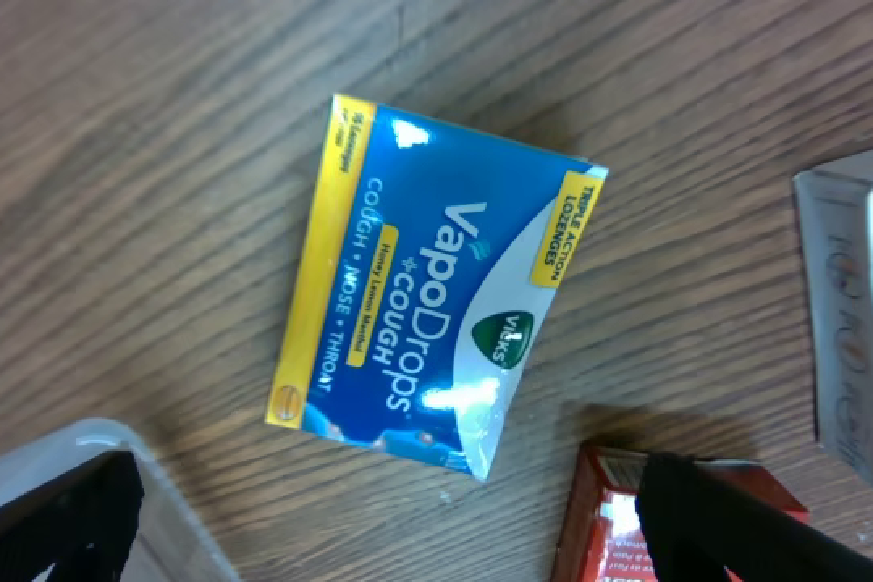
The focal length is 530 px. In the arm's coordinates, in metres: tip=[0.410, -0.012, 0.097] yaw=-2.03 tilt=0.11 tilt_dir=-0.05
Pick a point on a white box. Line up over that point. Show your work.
White box: at (851, 188)
Going straight down, the gripper lands at: (393, 325)
Gap right in the picture ≈ 0.129 m
Gap up in the picture ≈ 0.044 m
Picture right, in the arm's axes = (cos(yaw), sin(yaw)) = (cos(-2.03), sin(-2.03)) = (-0.443, -0.896)
Picture up, in the arm's axes = (-sin(yaw), cos(yaw)) = (0.896, -0.443)
Move = gap right × picture right + gap up × picture up = 0.129 × (-0.443, -0.896) + 0.044 × (0.896, -0.443) = (-0.018, -0.135) m
Target = tip + move = (0.410, -0.012) + (-0.018, -0.135) = (0.392, -0.147) m
Distance to move = √((-0.018)² + (-0.135)²) = 0.136 m
Lined up already (within 0.02 m)? 0.136 ≥ 0.02, so no
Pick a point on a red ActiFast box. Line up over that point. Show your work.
Red ActiFast box: at (603, 552)
Going straight down, the gripper lands at: (393, 325)
Gap right in the picture ≈ 0.075 m
Gap up in the picture ≈ -0.084 m
Picture right, in the arm's axes = (cos(yaw), sin(yaw)) = (cos(-2.03), sin(-2.03)) = (-0.443, -0.896)
Picture up, in the arm's axes = (-sin(yaw), cos(yaw)) = (0.896, -0.443)
Move = gap right × picture right + gap up × picture up = 0.075 × (-0.443, -0.896) + (-0.084) × (0.896, -0.443) = (-0.108, -0.030) m
Target = tip + move = (0.410, -0.012) + (-0.108, -0.030) = (0.302, -0.042) m
Distance to move = √((-0.108)² + (-0.030)²) = 0.112 m
Lined up already (within 0.02 m)? 0.112 ≥ 0.02, so no
